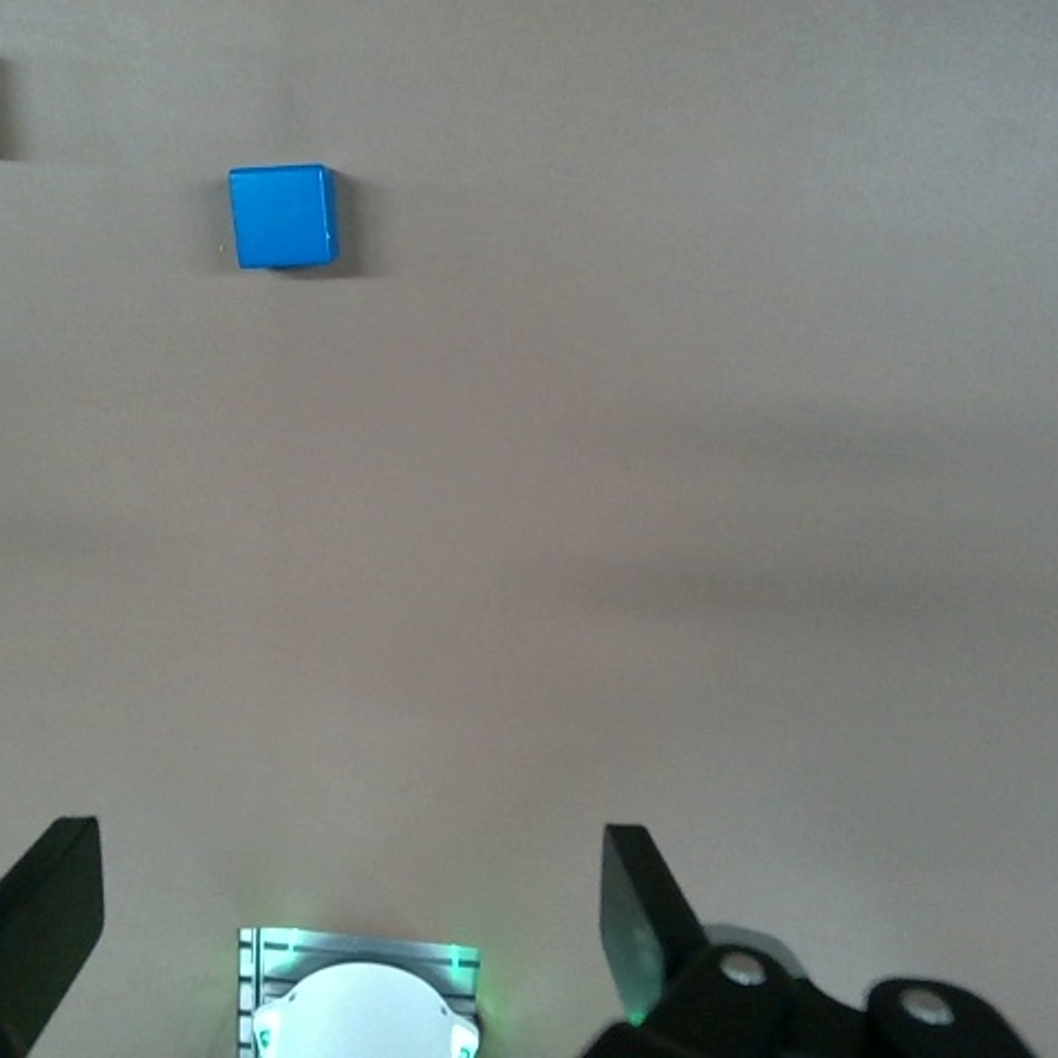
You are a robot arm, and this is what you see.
I'm about to grab the deep-blue cube at x=283, y=203. How wide is it, in mm? Leave out the unit.
=> 53
